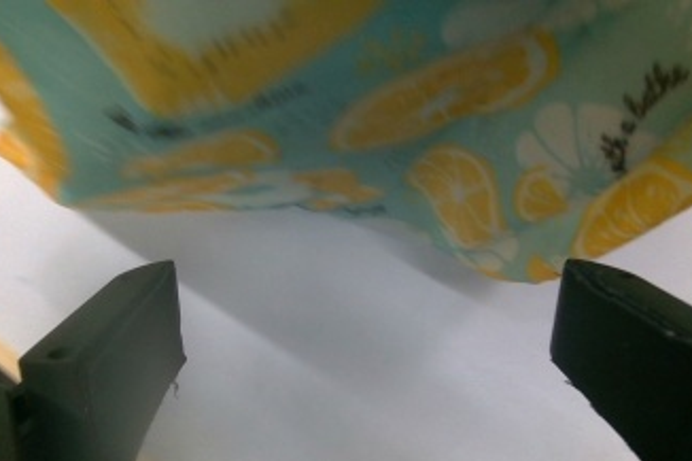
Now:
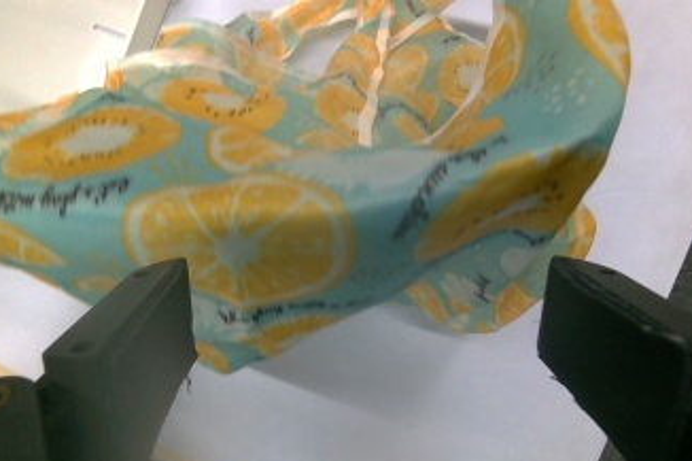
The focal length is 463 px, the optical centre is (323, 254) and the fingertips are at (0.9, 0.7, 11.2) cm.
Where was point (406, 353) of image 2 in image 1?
[398, 303]
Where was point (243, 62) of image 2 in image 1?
out of view
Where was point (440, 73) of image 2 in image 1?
out of view
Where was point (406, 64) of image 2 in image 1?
out of view
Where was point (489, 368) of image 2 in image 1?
[505, 348]
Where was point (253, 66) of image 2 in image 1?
out of view
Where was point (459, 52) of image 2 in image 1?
out of view
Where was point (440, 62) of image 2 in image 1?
out of view
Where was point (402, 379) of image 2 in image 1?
[390, 345]
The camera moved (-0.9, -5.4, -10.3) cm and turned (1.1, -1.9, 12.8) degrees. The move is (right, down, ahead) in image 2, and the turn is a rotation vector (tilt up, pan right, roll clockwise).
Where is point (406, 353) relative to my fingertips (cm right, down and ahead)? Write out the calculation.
In image 1: (398, 303)
Lens distortion: small
With the camera's turn undone = (398, 303) rotated by (-1.1, 1.9, -12.8) degrees = (424, 293)
Parallax in y = 293 - 353 = -60 px
Pixels from centre = 293 - 254 = 39 px
Depth = (focal length · move down - pixels from centre · move ahead) / parallax = (463 · (-5.4) - 39 · (-10.3)) / (-60) = (-2500.2 - (-401.7)) / (-60) = -2098.5 / (-60) = 35.0 cm
Right of the camera = (x - centre x) · depth / focal length = (406 - 323) · 35.0 / 463 = 6.3 cm
Down from the camera = (y - centre y) · depth / focal length = (353 - 254) · 35.0 / 463 = 7.5 cm
From the fingertips = (right, down, depth) - fingertips = (6.3, 7.5, 35.0) - (0.9, 0.7, 11.2) = (5.4, 6.8, 23.8) cm
Between the fingers? no
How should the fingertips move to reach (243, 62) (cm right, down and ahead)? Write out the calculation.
In image 1: out of view, so can't triangulate
Estimated depth ≈ 32.8 cm
Right of the camera ≈ -5.8 cm
Down from the camera ≈ -13.7 cm
From the fingertips = (right, down, depth) - fingertips = (-5.8, -13.7, 32.8) - (0.9, 0.7, 11.2) = (-6.7, -14.4, 21.6) cm
Between the fingers? no
